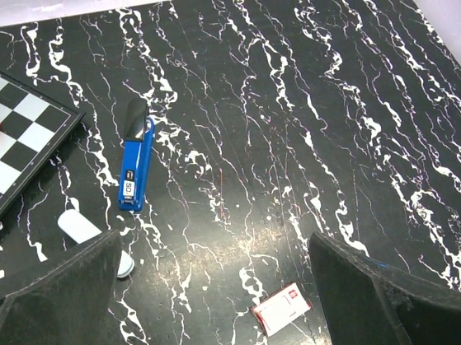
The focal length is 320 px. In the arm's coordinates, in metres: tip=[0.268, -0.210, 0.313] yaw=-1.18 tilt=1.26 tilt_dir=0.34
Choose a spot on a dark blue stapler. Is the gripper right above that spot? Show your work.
Dark blue stapler: at (134, 160)
Going straight down, the gripper lands at: (181, 296)
Gap right in the image ≈ -0.073 m
Gap up in the image ≈ 0.167 m
Image right, in the arm's axes = (cos(yaw), sin(yaw)) = (cos(-1.18), sin(-1.18)) = (0.381, -0.925)
Image up, in the arm's axes = (-sin(yaw), cos(yaw)) = (0.925, 0.381)
Move = gap right × image right + gap up × image up = -0.073 × (0.381, -0.925) + 0.167 × (0.925, 0.381) = (0.127, 0.131) m
Goal = tip + move = (0.268, -0.210) + (0.127, 0.131) = (0.395, -0.079) m
Distance to move = √(0.127² + 0.131²) = 0.182 m
Lined up (within 0.02 m)? 0.182 ≥ 0.02, so no
